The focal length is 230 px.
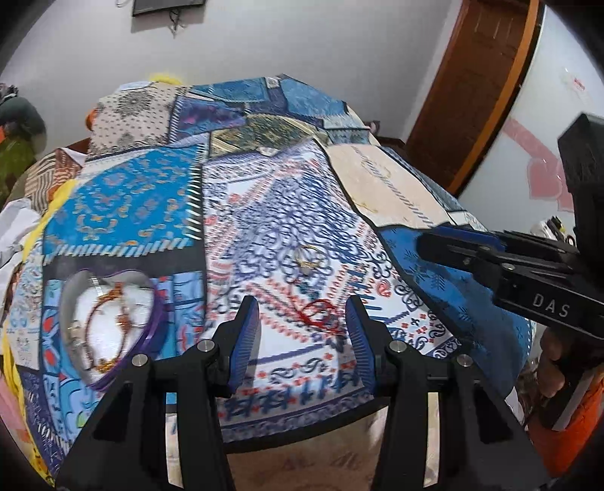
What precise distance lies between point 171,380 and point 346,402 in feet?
0.28

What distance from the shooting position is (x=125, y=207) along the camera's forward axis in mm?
210

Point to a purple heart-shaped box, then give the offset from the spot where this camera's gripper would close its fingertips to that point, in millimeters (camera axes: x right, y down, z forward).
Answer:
[113, 325], offset (-138, 25, -11)

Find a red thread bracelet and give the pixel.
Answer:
(321, 314)

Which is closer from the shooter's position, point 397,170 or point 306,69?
point 397,170

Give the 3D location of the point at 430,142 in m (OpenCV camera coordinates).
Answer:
(1.115, -0.877, 1.658)

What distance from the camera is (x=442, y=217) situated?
27.2cm

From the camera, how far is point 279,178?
0.816 feet

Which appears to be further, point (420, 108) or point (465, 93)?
point (420, 108)

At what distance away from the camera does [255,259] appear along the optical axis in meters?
0.17

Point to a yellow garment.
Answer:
[58, 200]

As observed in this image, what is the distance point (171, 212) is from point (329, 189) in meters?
0.17

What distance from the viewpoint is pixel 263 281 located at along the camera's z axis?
0.508ft

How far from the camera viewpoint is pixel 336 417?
93mm

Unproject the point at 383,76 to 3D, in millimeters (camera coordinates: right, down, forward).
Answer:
(638, -1319, 1404)

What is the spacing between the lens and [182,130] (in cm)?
45.4

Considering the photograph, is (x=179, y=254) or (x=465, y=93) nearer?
(x=179, y=254)

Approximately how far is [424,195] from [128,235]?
387 mm

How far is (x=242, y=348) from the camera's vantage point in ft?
0.28

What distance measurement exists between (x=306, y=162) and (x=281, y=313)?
0.580ft

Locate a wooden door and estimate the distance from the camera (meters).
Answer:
[472, 87], 1.090 meters
